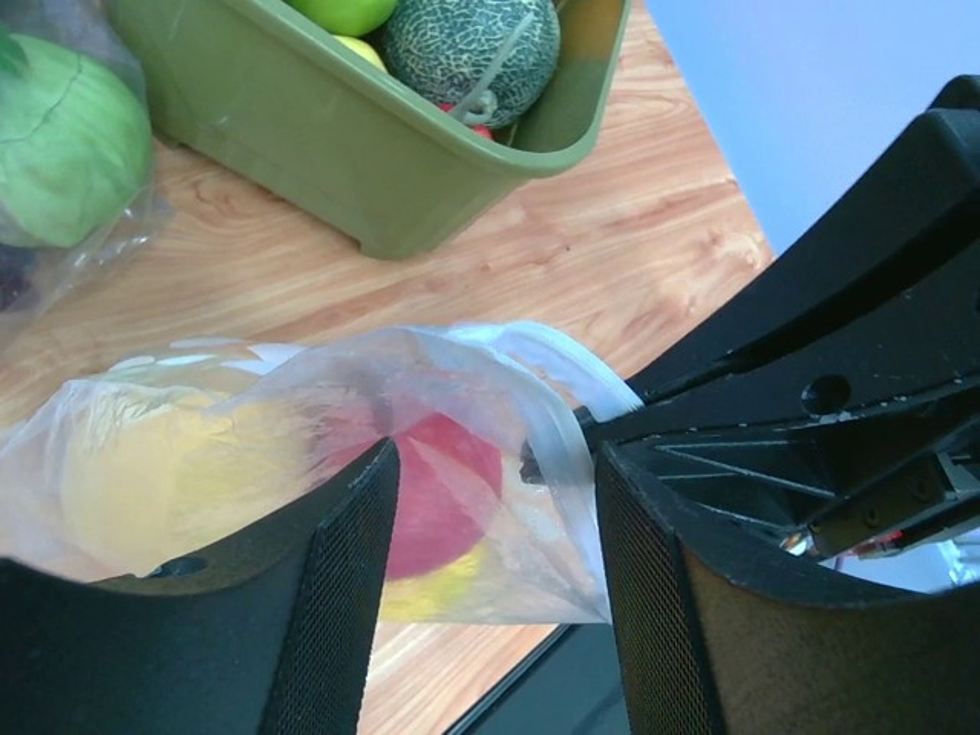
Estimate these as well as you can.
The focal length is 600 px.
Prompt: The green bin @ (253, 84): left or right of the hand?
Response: Left.

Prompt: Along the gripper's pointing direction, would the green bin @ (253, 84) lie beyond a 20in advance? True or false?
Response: False.

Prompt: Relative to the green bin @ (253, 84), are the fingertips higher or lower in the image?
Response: Lower.

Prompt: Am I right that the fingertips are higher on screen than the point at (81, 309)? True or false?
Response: False.

